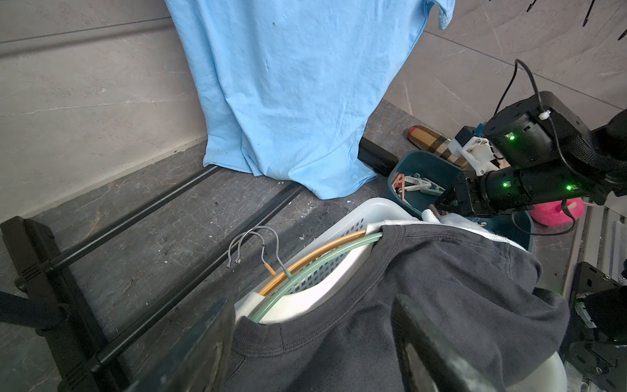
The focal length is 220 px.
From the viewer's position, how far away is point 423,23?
0.363m

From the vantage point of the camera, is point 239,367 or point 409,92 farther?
point 409,92

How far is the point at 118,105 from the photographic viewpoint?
1.324ft

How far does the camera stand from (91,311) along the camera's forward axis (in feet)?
0.997

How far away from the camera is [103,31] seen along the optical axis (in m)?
0.339

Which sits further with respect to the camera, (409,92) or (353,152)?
(409,92)

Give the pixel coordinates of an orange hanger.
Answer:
(315, 253)

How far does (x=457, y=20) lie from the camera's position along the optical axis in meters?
0.559

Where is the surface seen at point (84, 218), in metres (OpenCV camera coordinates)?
(-0.400, 0.051, 0.383)

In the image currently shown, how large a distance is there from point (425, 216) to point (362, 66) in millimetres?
251

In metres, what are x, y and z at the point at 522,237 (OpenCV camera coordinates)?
(0.365, 0.083, 0.381)

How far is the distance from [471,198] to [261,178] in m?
0.381

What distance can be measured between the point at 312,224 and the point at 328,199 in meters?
0.061

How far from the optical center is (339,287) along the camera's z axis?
0.258 meters

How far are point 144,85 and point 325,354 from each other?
1.671 feet

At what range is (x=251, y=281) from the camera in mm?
347

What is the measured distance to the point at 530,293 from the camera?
8.10 inches

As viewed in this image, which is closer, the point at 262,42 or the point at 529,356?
the point at 529,356
